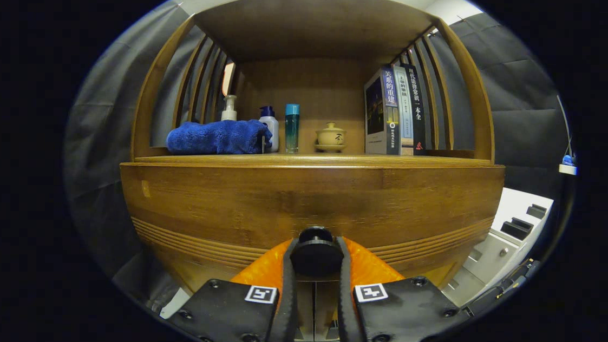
How far from the teal bottle seen at [292, 127] is the folded blue towel seen at [216, 137] in inches?
9.9
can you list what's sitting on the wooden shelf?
blue towel, bottles, lidded pot, books
What depth does the camera see the pump bottle seen at [229, 108] at in inches?
17.9
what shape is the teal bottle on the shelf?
a slim, upright cylinder
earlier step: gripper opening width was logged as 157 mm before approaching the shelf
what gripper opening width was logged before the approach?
157 mm
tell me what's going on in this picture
a gripper with orange and black parts is facing a wooden shelf that holds a blue towel, a few bottles, a small lidded pot and some books.
Tell me how far into the scene the teal bottle seen at [292, 127] sits, measured from the camera. Report lengths in inches.
18.3
Could you estimate how far the folded blue towel seen at [216, 137] is from the camera in inches?
9.8
